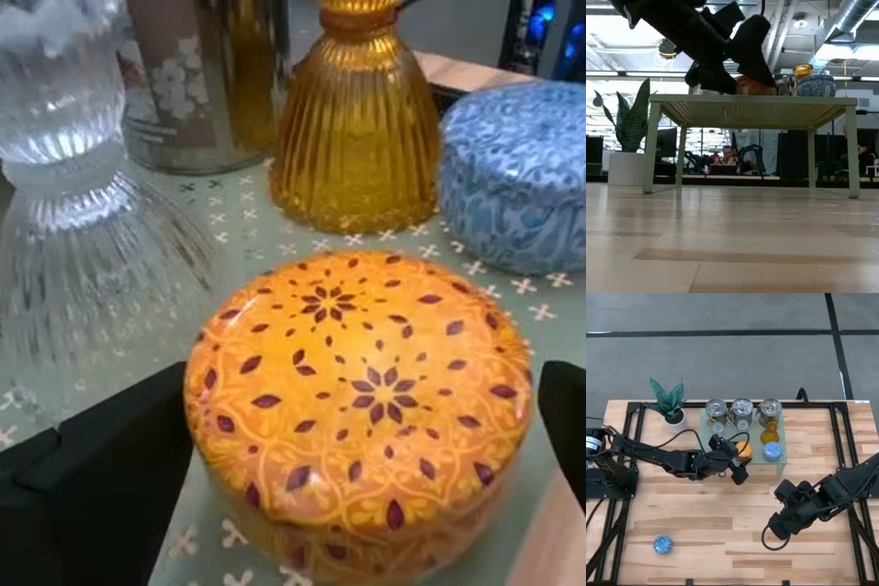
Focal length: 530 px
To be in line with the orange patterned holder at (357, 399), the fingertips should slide 0.5 centimetres left.
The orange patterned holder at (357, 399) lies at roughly 8.5 centimetres from the camera.
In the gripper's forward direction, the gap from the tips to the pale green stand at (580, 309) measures 5.0 centimetres.
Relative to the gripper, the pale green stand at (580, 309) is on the right.
